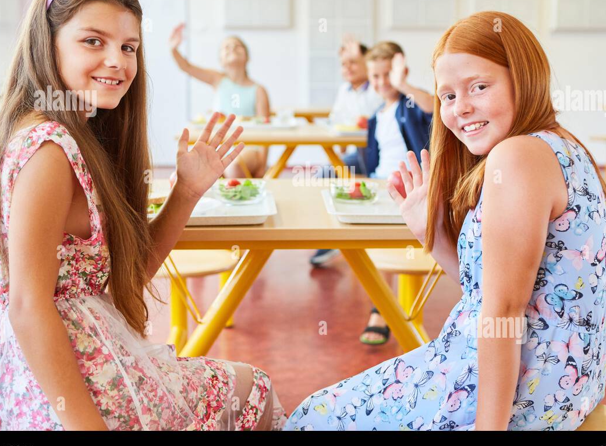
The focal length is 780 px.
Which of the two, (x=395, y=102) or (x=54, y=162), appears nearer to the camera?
(x=54, y=162)

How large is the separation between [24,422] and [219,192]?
101 centimetres

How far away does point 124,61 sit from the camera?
4.83ft

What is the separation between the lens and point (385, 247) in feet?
6.26

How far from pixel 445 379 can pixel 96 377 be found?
60 centimetres

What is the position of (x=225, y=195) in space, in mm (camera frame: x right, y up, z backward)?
(-211, 74, -2134)

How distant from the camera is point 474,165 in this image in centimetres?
151

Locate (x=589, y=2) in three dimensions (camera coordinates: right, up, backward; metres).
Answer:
(3.08, 2.36, -8.25)

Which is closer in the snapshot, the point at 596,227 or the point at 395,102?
the point at 596,227

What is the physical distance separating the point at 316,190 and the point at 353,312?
139cm

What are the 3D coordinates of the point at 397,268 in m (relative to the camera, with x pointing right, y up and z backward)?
(0.31, -0.15, -2.54)

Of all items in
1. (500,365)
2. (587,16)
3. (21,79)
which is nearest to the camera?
(500,365)

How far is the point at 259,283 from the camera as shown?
167 inches

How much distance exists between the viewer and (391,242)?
1.90 metres

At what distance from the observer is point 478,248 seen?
1.31m

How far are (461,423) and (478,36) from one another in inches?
25.8

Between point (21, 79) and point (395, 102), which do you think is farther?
point (395, 102)

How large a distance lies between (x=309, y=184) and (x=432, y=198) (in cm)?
103

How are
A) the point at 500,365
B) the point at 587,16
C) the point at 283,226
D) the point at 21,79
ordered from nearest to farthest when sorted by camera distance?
the point at 500,365, the point at 21,79, the point at 283,226, the point at 587,16

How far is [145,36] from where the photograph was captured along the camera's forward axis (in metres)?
8.84

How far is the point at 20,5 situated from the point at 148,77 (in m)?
7.58

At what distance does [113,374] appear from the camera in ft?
4.50

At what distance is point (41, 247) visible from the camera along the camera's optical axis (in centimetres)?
128
